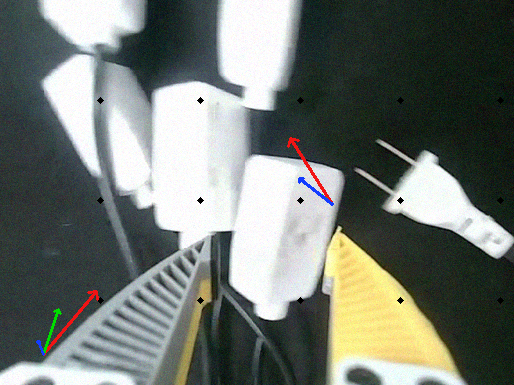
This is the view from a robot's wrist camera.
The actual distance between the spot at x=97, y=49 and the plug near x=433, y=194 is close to 12.4 centimetres.
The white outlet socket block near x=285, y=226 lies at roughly 11.3 centimetres from the camera.
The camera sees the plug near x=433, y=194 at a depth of 13.8 centimetres.
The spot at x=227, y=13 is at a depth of 12.5 centimetres.
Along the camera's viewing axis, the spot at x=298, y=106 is 15.1 centimetres out.
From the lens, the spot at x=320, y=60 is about 14.8 centimetres away.
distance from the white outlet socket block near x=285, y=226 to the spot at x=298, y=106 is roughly 5.6 centimetres
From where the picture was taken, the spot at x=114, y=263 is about 16.9 centimetres away.
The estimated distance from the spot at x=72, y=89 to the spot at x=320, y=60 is 9.0 centimetres.
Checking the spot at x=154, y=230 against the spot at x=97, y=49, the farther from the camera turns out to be the spot at x=154, y=230.
